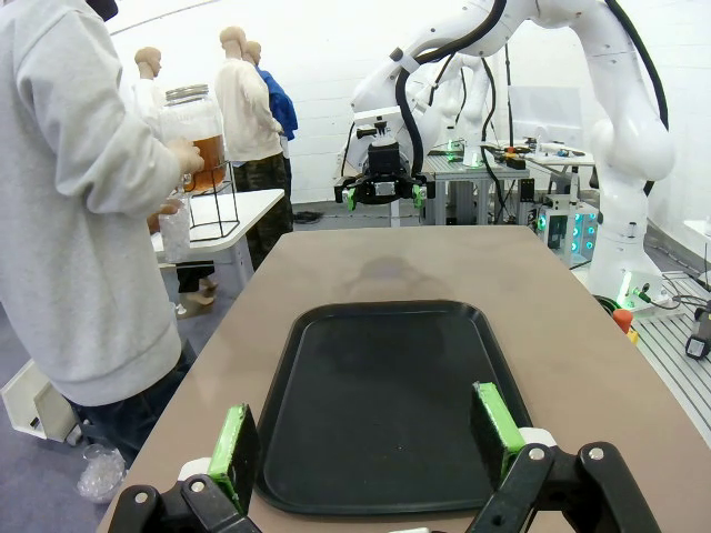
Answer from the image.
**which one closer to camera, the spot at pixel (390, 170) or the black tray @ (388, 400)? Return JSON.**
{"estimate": "black tray @ (388, 400)"}

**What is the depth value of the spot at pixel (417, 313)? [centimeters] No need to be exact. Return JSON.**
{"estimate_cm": 57}

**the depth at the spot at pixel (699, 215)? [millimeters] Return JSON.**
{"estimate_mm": 2410}

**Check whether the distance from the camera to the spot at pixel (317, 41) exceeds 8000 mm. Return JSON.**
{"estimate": false}

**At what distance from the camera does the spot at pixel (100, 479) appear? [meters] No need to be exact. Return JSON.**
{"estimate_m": 1.13}

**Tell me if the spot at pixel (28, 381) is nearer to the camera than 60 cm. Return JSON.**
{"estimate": false}

